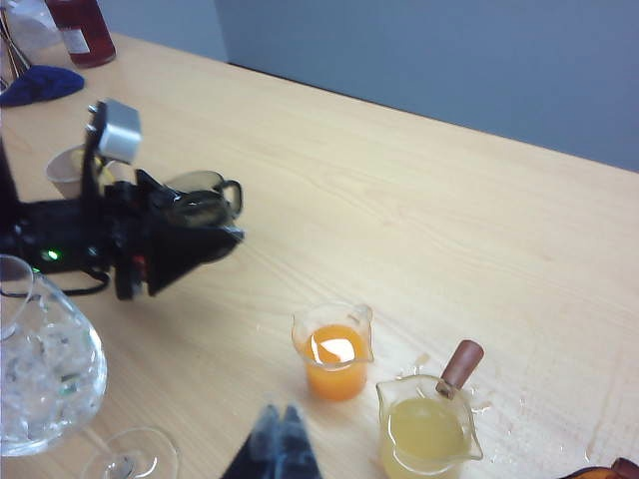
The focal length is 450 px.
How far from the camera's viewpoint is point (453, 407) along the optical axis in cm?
32.6

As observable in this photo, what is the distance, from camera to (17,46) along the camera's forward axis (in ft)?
2.803

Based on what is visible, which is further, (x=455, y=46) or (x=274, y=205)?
(x=455, y=46)

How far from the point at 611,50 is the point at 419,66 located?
0.653 metres

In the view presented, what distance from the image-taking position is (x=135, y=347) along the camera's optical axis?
0.420 m

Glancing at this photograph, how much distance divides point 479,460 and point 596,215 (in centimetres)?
31.3

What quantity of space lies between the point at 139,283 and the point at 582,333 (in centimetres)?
36.4

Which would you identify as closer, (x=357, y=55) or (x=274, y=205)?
(x=274, y=205)

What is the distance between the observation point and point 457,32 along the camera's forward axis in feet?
5.209

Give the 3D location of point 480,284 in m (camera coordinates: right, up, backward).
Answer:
(0.151, -0.045, -0.441)

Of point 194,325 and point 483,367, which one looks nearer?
point 483,367

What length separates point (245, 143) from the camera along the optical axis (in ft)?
2.198

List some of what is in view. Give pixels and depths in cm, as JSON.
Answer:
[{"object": "smoky measuring cup", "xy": [202, 194], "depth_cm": 38.1}]

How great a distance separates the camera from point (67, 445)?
0.357m

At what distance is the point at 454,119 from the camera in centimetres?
181.1

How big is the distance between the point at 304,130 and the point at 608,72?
1163 mm

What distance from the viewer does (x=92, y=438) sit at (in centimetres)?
36.0

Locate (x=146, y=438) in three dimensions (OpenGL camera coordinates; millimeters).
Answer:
(-140, -157, -356)
